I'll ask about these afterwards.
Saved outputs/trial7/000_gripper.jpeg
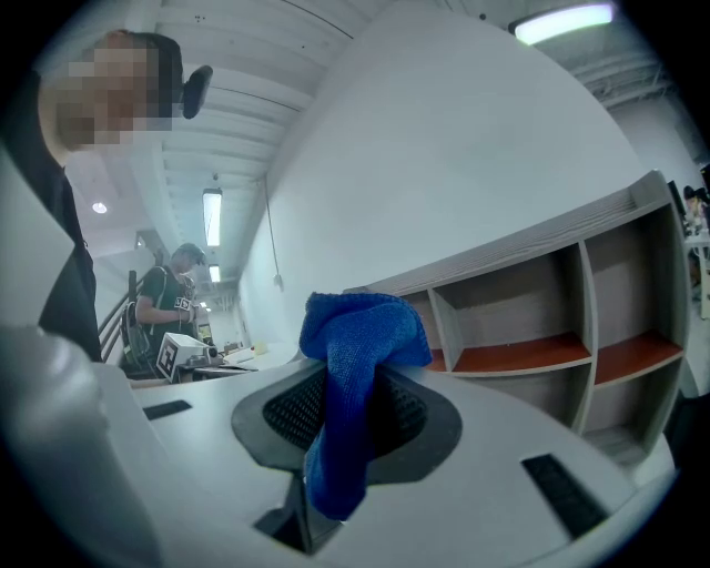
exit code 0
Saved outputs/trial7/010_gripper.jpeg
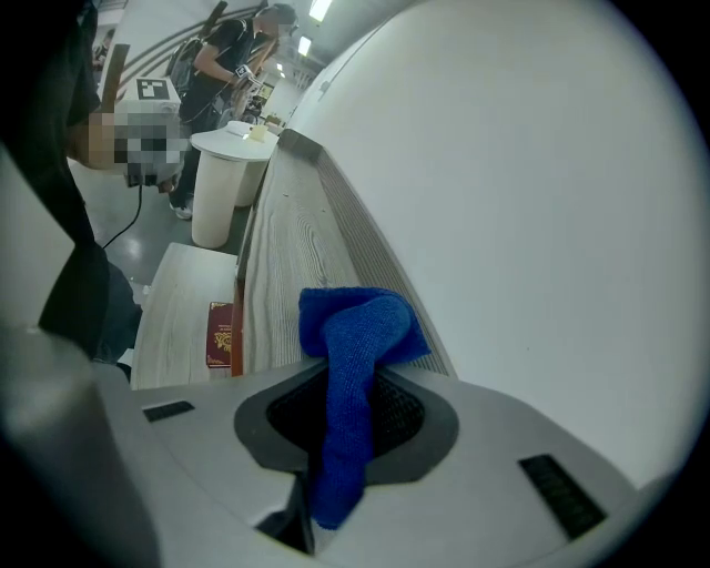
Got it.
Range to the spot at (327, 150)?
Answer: Around 16.6 inches
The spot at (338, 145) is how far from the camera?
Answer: Around 14.9 inches
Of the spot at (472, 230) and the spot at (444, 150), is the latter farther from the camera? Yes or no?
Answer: Yes
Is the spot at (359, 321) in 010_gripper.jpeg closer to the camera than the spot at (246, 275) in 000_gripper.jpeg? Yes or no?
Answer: Yes
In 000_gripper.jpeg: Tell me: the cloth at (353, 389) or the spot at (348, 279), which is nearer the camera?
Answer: The cloth at (353, 389)
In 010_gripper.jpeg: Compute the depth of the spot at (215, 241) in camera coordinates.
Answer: Around 39.4 inches
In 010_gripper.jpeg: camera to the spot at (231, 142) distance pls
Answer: Around 27.5 inches
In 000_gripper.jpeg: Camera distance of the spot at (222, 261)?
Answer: Around 119.4 inches
